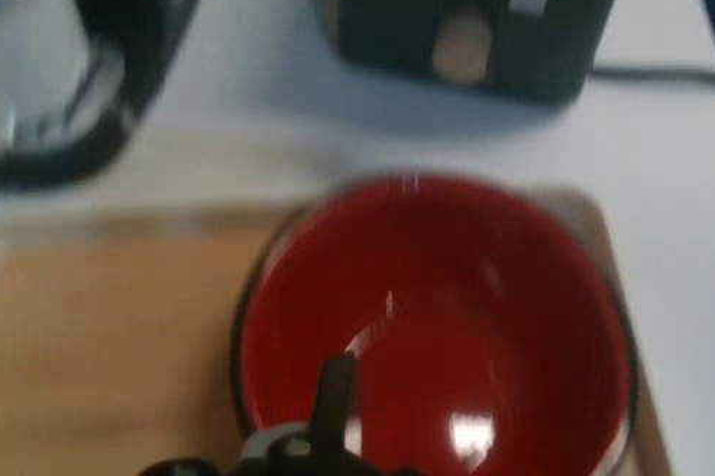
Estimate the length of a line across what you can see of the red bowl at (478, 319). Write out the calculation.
Actual size ≈ 15.3 cm
Edges: (261, 267), (632, 400)
Size in the image = √((632 - 261)² + (400 - 267)²) = 394 px
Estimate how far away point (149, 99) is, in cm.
44.8
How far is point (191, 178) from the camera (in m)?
0.432
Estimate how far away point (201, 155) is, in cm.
44.0
